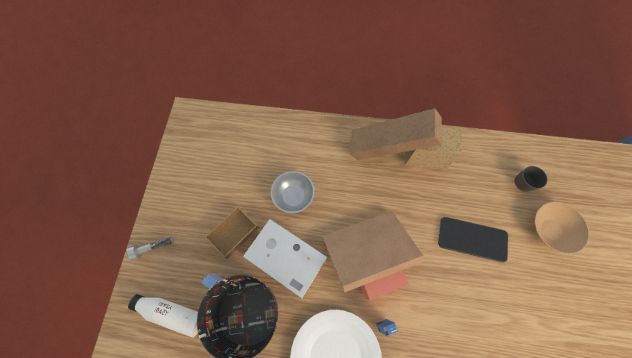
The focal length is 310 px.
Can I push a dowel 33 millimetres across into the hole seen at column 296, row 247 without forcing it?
No

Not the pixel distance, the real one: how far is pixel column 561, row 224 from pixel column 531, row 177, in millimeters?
120 millimetres

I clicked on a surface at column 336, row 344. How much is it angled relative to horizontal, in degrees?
0°

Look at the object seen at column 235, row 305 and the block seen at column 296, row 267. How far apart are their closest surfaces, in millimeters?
19 millimetres

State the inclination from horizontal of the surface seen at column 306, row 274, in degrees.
0°

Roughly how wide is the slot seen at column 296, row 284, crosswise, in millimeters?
13 millimetres

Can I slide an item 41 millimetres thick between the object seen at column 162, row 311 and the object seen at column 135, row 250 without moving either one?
Yes

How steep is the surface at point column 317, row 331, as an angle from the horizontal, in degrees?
22°

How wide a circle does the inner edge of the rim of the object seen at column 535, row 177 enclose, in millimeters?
52 millimetres

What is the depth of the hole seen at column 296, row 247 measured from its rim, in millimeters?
23 millimetres

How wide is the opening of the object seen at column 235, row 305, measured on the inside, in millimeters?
139 millimetres

